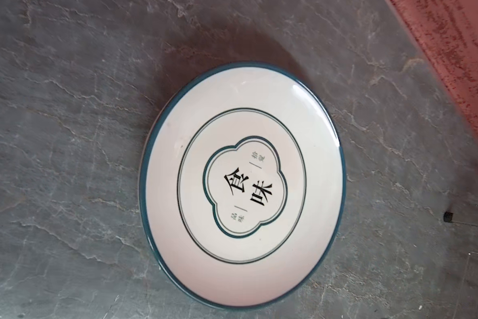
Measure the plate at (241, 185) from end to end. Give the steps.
Actual size ≈ 19.5 cm
Edges: (242, 63), (242, 308)
Apparent size = 308 - 63 = 245 px
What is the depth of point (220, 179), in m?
0.247
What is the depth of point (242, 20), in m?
0.266
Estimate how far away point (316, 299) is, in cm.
33.3
